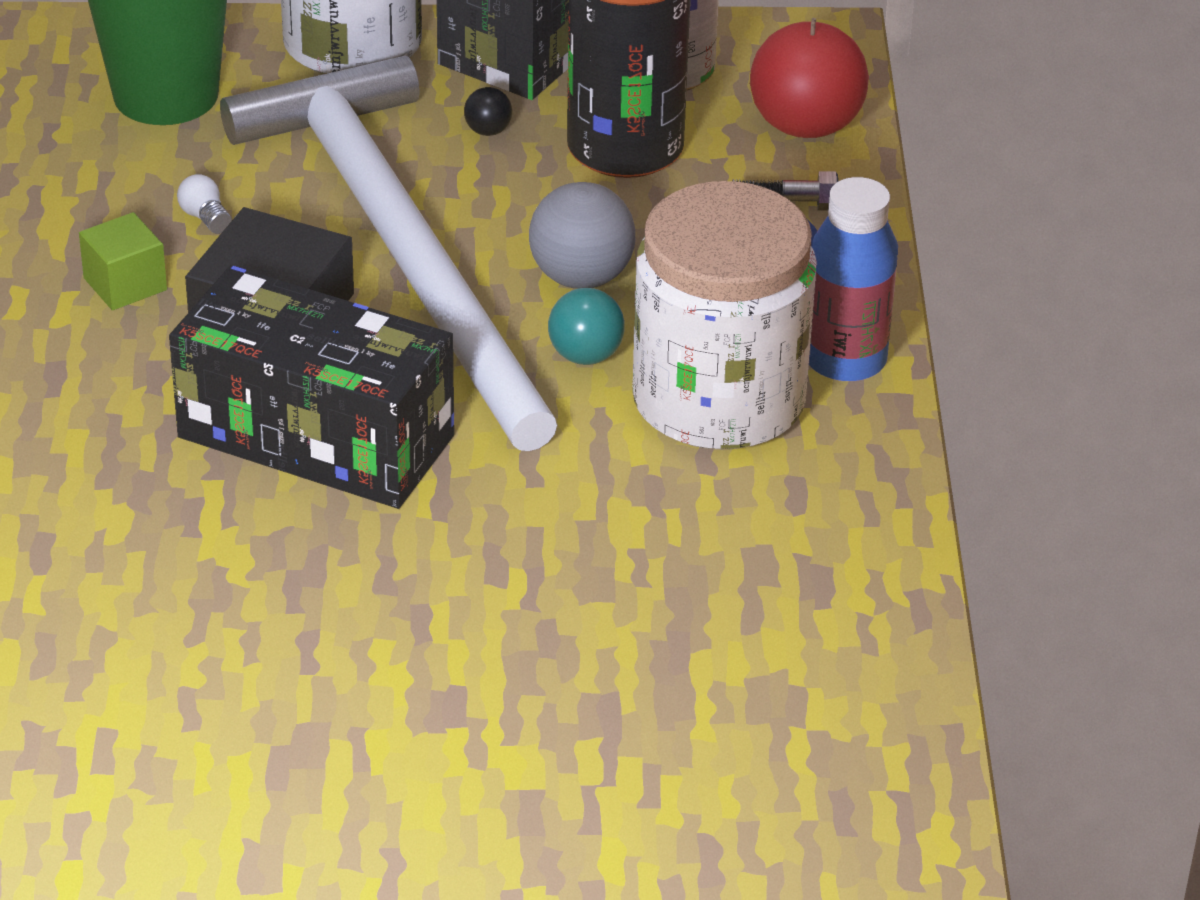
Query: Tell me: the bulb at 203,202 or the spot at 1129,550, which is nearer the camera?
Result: the bulb at 203,202
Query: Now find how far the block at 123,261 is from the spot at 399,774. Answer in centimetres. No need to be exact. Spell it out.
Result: thirty-seven centimetres
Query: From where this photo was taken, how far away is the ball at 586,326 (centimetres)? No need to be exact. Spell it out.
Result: one hundred sixty-nine centimetres
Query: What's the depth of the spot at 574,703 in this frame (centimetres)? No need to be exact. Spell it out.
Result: one hundred fifty-three centimetres
